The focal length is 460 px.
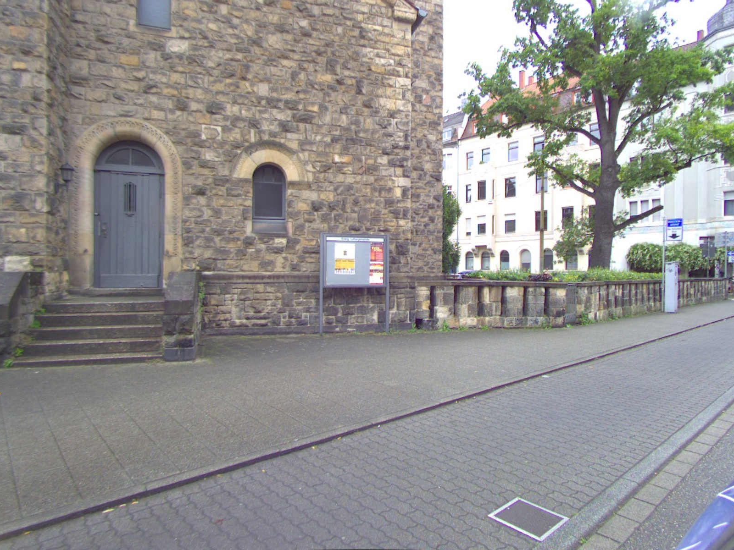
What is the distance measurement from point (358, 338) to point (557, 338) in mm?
4048

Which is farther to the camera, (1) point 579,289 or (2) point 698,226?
(2) point 698,226

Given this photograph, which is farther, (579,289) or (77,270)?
(579,289)

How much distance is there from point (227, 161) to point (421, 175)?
636 cm

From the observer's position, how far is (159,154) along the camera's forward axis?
339 inches

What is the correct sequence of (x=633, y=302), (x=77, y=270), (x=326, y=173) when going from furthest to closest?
(x=633, y=302), (x=326, y=173), (x=77, y=270)

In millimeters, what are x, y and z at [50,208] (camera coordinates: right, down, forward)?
(-5054, -1023, 7248)

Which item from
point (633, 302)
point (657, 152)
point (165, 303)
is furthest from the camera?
point (657, 152)

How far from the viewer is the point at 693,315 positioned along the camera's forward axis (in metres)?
14.2

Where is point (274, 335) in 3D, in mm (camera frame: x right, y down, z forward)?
(-1808, 1137, 8896)

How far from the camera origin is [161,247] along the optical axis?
8.82 meters

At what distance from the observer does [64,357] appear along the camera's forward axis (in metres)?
6.29

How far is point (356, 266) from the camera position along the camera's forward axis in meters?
9.35

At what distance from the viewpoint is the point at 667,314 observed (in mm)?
14453

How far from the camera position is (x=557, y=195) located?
139 feet

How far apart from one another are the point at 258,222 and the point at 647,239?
3788 centimetres

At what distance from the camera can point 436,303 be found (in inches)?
398

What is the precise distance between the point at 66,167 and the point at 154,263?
2.16m

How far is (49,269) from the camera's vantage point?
7286 mm

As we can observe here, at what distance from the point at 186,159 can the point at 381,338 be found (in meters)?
4.97

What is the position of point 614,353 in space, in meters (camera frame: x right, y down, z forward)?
(4.39, 1.35, 8.10)

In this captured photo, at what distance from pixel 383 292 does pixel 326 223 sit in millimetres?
1866

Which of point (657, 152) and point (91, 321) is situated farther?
point (657, 152)
